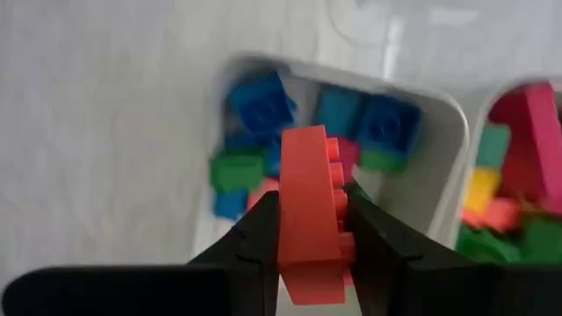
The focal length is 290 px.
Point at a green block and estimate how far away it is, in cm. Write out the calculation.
Pixel: (237, 167)
Opposite edges: (211, 172), (264, 172)
Span in pixels = 264 - 211 = 53 px
Physical span ≈ 3.2 cm
Depth = focal length * physical span / span in pixels = 290 * 3.2 / 53 = 17.5 cm
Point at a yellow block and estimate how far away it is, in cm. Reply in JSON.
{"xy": [486, 178], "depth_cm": 18.1}
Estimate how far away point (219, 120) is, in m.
0.175
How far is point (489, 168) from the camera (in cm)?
15.3
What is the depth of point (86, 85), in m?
0.233
